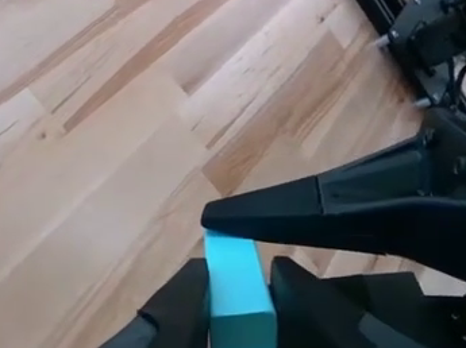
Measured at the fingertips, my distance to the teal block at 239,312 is 0.02 meters.
